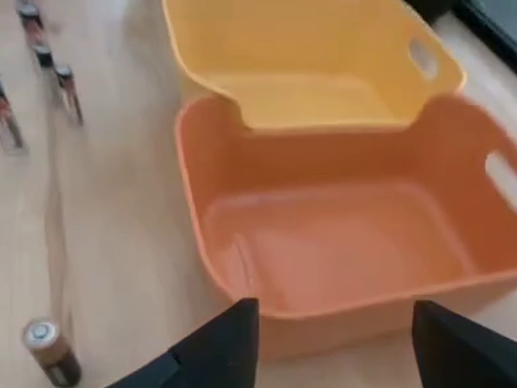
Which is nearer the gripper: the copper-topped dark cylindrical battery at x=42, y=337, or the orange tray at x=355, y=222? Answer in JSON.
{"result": "copper-topped dark cylindrical battery"}
